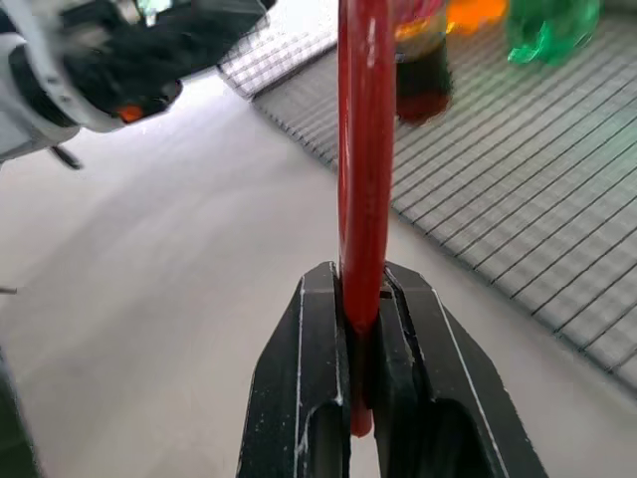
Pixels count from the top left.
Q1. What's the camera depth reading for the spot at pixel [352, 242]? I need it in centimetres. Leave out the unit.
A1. 6.1

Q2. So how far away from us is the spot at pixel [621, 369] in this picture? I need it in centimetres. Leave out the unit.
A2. 15.9

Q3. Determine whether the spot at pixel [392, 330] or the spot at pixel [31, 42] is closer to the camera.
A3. spot at pixel [392, 330]

